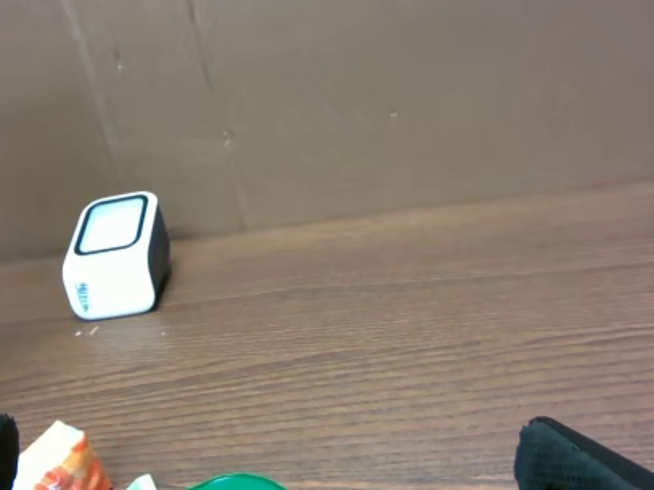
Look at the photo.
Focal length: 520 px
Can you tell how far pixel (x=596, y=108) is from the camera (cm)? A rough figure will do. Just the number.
57

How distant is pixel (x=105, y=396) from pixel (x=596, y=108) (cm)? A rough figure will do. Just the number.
55

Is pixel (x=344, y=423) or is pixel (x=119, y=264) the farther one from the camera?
pixel (x=119, y=264)

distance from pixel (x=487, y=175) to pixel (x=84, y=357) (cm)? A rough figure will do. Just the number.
46

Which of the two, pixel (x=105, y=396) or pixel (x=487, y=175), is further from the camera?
pixel (x=487, y=175)

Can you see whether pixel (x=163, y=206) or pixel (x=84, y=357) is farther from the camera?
pixel (x=163, y=206)

